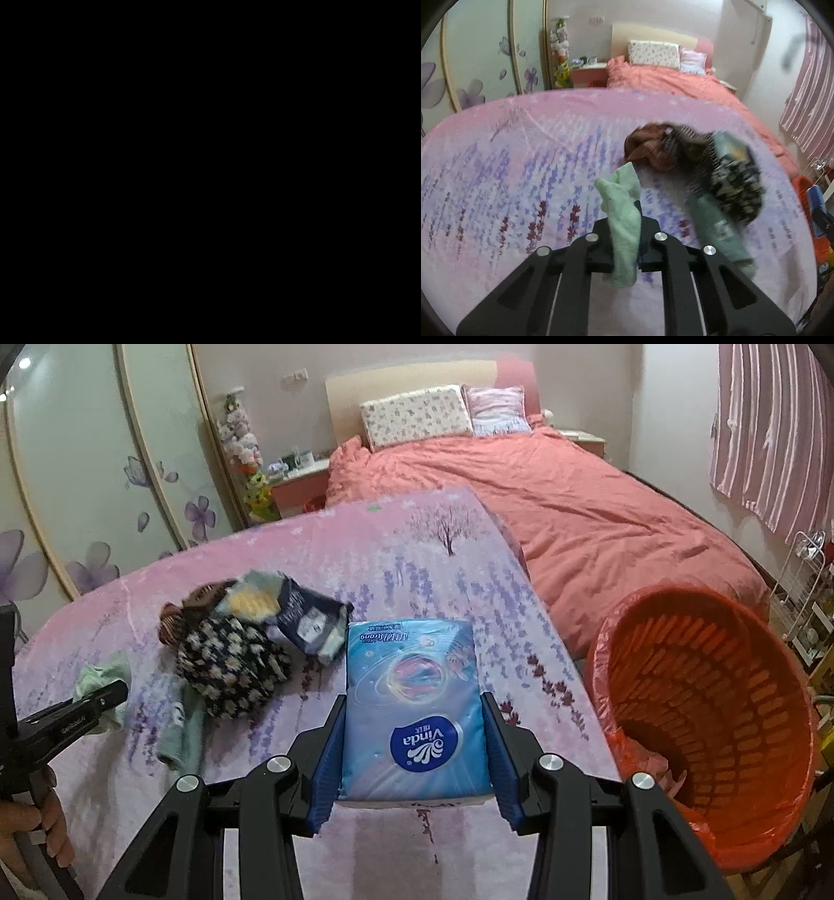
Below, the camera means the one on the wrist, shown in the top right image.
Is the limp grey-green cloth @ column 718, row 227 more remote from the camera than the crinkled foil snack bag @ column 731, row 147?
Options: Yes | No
No
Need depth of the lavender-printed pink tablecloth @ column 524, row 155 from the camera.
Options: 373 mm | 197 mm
197 mm
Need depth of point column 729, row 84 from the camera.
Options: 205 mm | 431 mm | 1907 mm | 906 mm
1907 mm
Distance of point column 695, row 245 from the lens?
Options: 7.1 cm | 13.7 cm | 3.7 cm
13.7 cm
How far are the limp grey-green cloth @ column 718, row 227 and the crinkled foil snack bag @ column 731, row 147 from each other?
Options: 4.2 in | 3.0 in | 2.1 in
4.2 in
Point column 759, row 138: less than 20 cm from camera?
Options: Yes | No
No
